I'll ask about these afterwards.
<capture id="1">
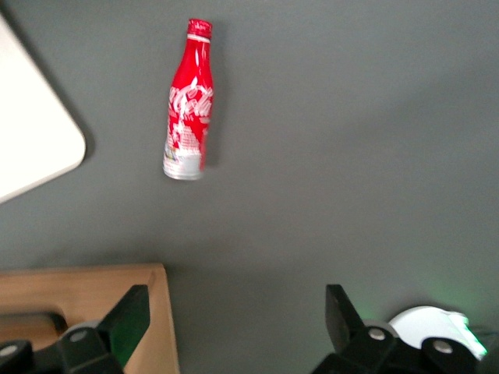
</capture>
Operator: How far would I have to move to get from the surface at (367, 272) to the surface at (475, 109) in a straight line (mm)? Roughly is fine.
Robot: 303
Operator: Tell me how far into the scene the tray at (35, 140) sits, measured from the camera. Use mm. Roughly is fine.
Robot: 382
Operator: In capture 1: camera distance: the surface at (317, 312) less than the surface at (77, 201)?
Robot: no
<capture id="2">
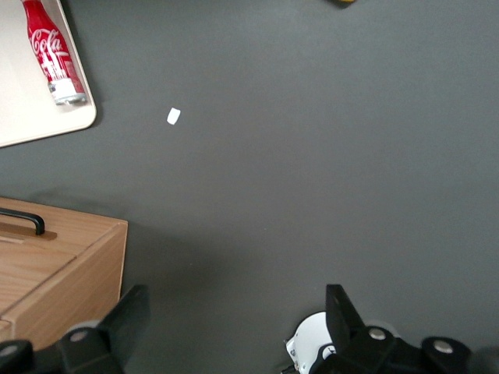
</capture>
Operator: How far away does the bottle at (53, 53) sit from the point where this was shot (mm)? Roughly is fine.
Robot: 503
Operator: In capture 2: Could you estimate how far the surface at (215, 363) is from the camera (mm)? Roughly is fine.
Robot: 700
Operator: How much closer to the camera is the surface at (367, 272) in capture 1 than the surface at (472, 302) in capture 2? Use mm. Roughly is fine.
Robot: 158
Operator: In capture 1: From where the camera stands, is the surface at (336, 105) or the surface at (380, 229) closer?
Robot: surface at (336, 105)
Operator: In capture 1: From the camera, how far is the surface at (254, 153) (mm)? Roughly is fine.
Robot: 426
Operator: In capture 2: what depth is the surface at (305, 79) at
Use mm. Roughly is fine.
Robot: 557
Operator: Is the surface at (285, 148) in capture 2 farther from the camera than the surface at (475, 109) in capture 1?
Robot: yes
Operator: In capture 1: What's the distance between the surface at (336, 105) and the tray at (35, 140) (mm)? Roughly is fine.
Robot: 398
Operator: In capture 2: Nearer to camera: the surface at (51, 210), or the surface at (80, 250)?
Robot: surface at (80, 250)
